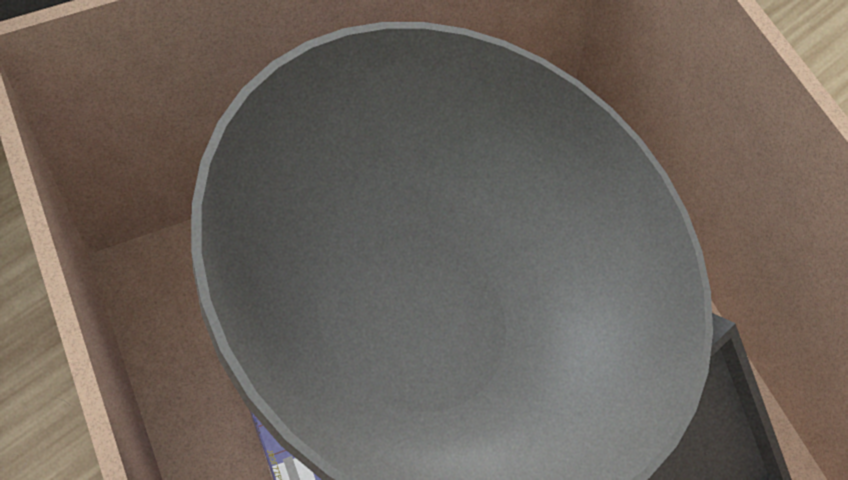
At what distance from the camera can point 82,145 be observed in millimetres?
522

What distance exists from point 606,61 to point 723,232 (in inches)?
4.64

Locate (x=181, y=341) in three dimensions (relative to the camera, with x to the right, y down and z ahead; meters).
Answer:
(-0.121, 0.051, 0.566)

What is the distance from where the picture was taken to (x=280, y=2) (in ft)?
1.64

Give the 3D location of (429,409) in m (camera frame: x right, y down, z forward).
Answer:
(0.002, 0.062, 0.417)

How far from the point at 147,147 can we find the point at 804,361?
1.059 feet

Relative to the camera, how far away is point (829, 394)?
1.657 ft

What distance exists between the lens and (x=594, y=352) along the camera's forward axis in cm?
43.5

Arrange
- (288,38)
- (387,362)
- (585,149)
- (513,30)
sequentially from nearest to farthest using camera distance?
(387,362) → (585,149) → (288,38) → (513,30)

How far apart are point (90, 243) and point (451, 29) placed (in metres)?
0.26

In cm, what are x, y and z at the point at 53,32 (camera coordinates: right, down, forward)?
(-15.1, -8.4, 46.1)

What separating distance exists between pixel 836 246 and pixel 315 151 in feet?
0.70

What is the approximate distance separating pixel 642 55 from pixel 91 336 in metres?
0.30

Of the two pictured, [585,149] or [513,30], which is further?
[513,30]

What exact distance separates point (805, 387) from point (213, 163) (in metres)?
0.30

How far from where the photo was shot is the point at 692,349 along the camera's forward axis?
1.334ft

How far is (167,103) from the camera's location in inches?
20.60

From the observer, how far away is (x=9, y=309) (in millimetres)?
577

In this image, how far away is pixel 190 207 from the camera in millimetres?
595

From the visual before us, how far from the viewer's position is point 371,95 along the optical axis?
0.43m

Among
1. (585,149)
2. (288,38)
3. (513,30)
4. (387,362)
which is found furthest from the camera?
(513,30)

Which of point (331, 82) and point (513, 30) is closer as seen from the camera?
point (331, 82)
